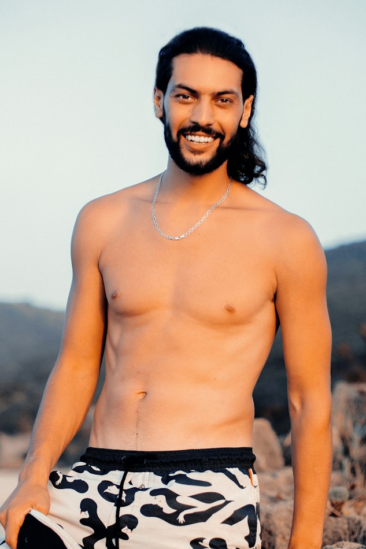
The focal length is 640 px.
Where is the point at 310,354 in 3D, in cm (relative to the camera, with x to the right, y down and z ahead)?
(44, 28, 222)

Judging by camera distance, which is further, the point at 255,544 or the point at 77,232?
the point at 77,232

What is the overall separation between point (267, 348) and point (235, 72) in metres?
1.06

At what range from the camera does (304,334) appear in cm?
223

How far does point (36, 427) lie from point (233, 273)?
91cm

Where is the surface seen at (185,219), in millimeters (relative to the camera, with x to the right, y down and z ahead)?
(11, -213, 2518)

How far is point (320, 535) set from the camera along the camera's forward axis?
2.04 meters

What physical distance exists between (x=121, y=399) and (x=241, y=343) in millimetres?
470

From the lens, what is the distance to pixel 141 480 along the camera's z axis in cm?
205

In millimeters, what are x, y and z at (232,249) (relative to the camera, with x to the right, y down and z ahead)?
(182, -92, 2362)

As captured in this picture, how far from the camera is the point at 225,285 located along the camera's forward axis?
90.1 inches

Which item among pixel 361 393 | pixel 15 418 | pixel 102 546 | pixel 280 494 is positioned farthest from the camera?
pixel 15 418

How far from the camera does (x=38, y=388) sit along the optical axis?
17.2m

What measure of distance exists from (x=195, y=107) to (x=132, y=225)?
51 centimetres

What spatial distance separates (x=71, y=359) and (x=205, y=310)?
0.59 meters

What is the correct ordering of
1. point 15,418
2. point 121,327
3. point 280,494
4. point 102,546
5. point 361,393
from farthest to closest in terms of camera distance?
point 15,418
point 361,393
point 280,494
point 121,327
point 102,546

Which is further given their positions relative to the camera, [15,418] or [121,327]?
[15,418]

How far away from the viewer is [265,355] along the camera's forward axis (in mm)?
2341

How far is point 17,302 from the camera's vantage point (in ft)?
115

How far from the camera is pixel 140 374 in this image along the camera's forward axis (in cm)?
227

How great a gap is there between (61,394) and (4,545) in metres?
0.57

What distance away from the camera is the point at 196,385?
2.21 m
